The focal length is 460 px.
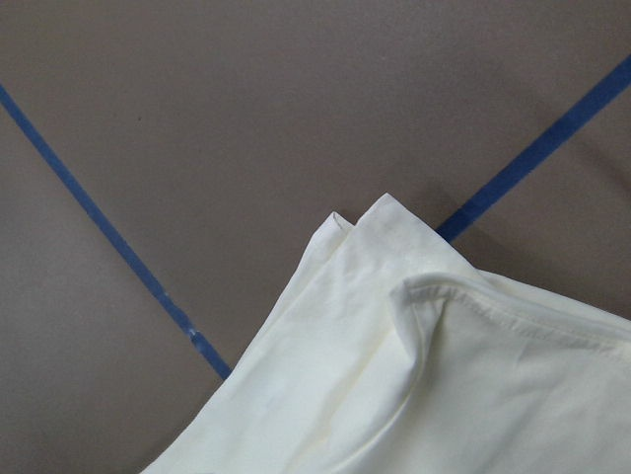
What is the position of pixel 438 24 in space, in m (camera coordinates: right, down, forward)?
(0.061, -0.106, 0.229)

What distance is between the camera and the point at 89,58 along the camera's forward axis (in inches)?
12.16

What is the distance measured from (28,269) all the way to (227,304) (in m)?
0.175

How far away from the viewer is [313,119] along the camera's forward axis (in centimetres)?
25.8

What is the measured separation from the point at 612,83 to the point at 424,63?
0.282ft

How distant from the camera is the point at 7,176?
347 mm

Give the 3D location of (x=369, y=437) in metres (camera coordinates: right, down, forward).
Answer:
(0.028, 0.108, 0.243)

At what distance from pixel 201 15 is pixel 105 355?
0.241m

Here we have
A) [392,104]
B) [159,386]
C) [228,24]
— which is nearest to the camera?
[392,104]

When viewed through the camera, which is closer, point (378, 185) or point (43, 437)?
point (378, 185)

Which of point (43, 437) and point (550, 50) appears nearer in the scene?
point (550, 50)

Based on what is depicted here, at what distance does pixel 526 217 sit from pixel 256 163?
0.498 ft

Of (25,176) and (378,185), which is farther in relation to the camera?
(25,176)

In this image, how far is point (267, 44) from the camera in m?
0.264

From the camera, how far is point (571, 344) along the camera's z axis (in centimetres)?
21.1

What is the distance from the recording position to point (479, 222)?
0.757 feet

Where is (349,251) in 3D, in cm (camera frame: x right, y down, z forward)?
(1.8, 0.9, 24.9)

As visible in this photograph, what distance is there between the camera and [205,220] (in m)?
0.290

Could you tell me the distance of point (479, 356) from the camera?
225mm

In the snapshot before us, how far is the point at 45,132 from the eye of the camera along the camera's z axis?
12.96 inches

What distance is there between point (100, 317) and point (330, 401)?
18.2cm

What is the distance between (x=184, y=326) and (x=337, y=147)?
156mm

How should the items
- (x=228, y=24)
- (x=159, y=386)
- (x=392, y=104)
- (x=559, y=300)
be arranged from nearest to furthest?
(x=559, y=300), (x=392, y=104), (x=228, y=24), (x=159, y=386)
